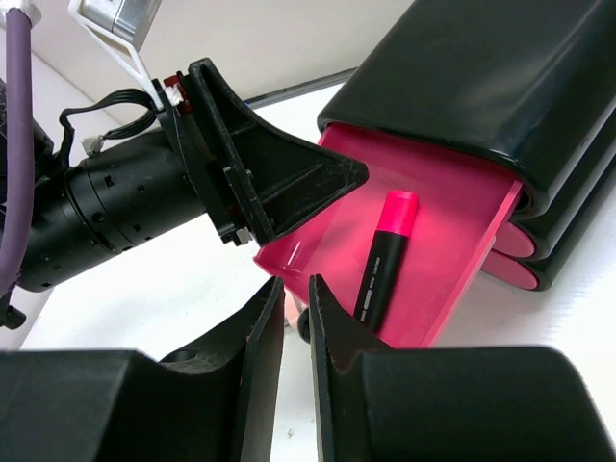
Which has the lower depth value, the spot at x=475, y=328 or the spot at x=442, y=447? Answer: The spot at x=442, y=447
Estimate how far from the lens the spot at x=466, y=77 is. (in m) Answer: 0.251 meters
Which of the spot at x=206, y=76 and the spot at x=201, y=269 is the camera farther from? Answer: The spot at x=201, y=269
Checking: how far is the spot at x=160, y=141 from my camera right now, in m? Answer: 0.200 meters
